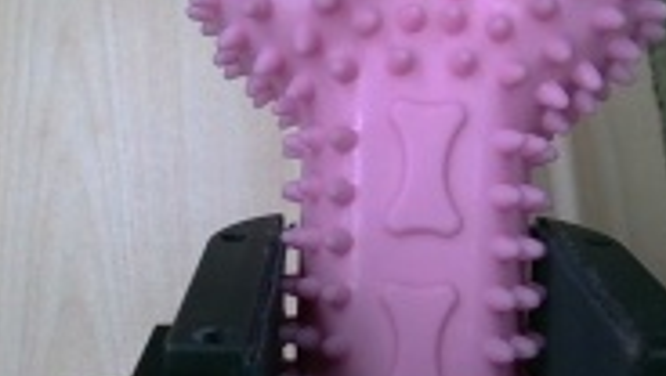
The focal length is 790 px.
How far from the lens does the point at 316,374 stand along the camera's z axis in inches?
3.24

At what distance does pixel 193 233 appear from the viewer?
23.1 cm

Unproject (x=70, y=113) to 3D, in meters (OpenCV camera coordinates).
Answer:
(-0.082, -0.023, 0.245)

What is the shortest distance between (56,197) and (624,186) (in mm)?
167

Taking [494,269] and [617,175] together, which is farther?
[617,175]

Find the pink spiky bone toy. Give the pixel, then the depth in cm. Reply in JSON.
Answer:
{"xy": [414, 276], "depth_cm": 8.1}

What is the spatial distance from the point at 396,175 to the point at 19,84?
20.0 cm

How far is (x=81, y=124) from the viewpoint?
24.4 cm

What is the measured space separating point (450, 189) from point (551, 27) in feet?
0.068

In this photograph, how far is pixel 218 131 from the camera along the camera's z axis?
0.238 meters

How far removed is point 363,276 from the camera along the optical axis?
0.268 ft

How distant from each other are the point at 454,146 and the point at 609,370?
0.027 metres

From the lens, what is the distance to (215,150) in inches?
9.31

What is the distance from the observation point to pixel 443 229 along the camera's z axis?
0.267ft

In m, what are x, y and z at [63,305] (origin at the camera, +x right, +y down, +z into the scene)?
(-0.080, 0.035, 0.230)

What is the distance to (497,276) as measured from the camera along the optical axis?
0.081 meters

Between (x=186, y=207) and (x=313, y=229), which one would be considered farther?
(x=186, y=207)
